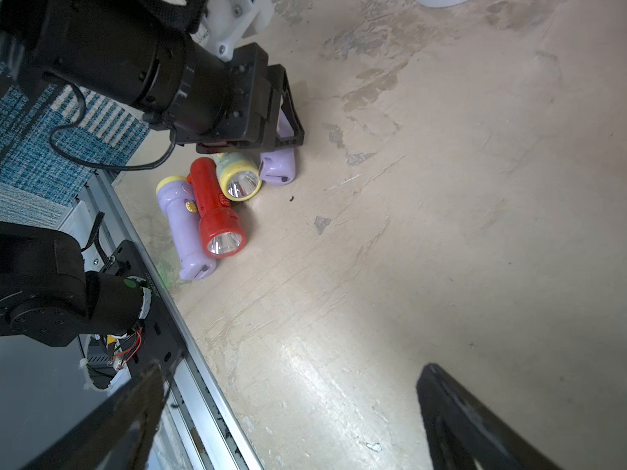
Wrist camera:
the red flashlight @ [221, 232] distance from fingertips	20cm
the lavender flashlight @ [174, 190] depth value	32cm
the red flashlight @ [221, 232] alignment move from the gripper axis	left by 7cm, down by 3cm
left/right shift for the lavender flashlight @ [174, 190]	left by 14cm
